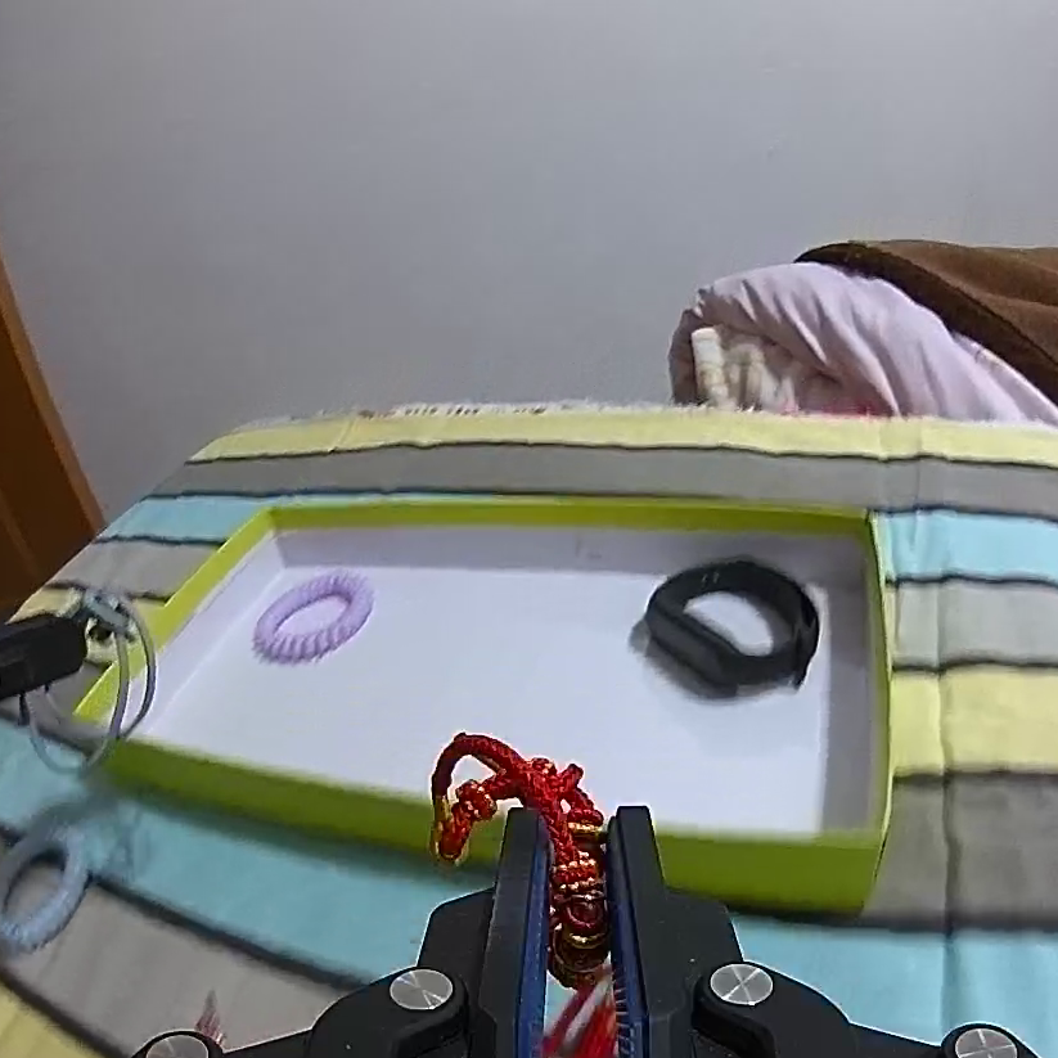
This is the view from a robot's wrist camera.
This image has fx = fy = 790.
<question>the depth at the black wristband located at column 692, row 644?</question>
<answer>27 centimetres</answer>
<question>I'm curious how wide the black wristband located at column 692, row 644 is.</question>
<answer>6 centimetres</answer>
